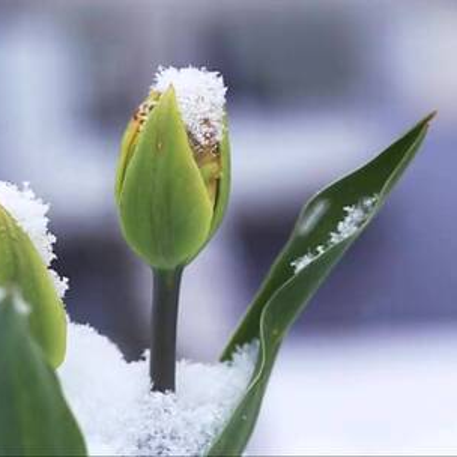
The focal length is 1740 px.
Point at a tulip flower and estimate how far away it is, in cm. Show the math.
Location: (173, 191)
Endpoints: (155, 390), (185, 68)
Size in pixels = √((185 - 155)² + (390 - 68)²) = 323 px
Actual size ≈ 11.5 cm
Depth = focal length × actual size / size in pixels = 1740 × 11.5 / 323 = 62.0 cm
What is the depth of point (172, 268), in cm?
64.3
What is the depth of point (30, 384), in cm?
57.2
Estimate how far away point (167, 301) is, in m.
0.66
